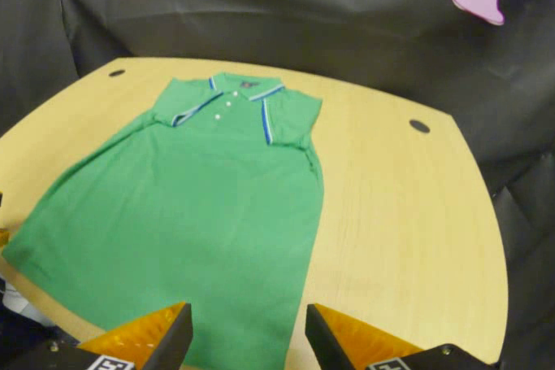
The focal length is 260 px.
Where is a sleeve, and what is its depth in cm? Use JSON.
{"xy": [292, 107], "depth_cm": 49.6}
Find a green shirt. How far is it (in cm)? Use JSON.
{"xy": [175, 221], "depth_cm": 29.8}
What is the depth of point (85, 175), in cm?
33.8
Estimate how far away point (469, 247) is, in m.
0.277
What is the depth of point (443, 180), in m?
0.371
